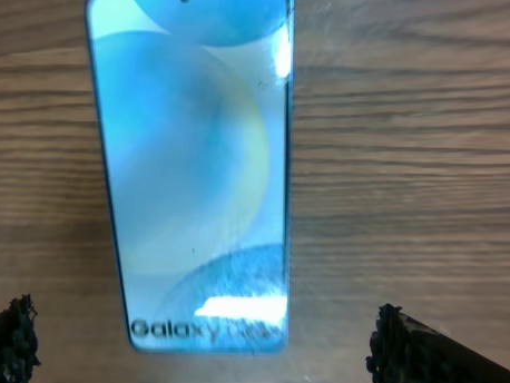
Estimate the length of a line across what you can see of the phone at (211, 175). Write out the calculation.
Physical size: about 7.5 cm
Edges: (106, 175), (288, 175)
Size in the image = 288 - 106 = 182 px
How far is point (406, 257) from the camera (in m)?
0.161
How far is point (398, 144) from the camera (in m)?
0.146
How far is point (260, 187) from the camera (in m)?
0.145
